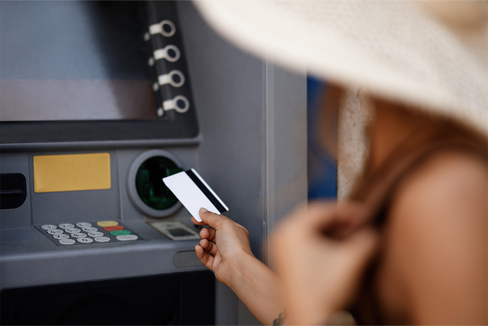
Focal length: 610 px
Find the depth of point (113, 189).
1: 265 mm
2: 990 mm
3: 1916 mm
4: 512 mm
2
Where along the depth axis is the atm keypad, counting from the camera?
1: 569 mm
2: 906 mm
2
Could you estimate how far the yellow label sticker at (71, 172) is from the camera?
1: 957 mm
2: 453 mm
1
How far is point (55, 220) from me, looking through this camera?
1: 472 mm
2: 953 mm
3: 234 mm
2
What is the depth value of point (104, 103)?
1: 1010 mm
2: 491 mm
3: 238 mm
1
How far is the white credit card from where the picture was taken?
1: 442 mm
2: 919 mm
3: 213 mm
2
